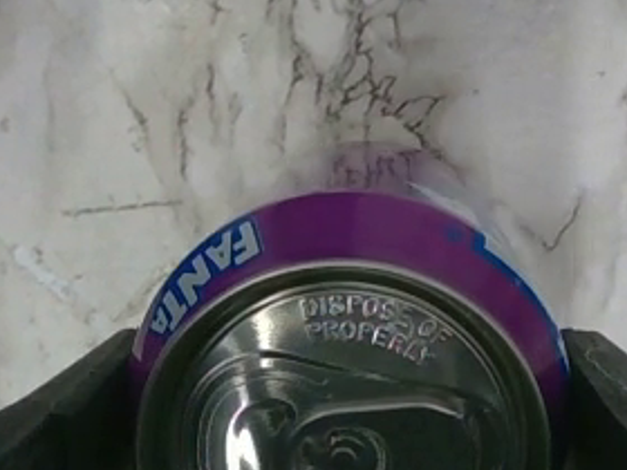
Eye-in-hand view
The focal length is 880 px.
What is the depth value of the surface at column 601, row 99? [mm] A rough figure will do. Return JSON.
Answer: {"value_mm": 213}
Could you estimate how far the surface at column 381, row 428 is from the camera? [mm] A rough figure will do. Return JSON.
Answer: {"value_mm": 113}
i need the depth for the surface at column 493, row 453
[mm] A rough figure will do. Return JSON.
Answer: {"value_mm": 114}
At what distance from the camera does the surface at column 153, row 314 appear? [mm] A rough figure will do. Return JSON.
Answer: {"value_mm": 125}
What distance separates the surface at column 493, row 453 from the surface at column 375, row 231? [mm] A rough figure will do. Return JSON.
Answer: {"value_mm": 33}
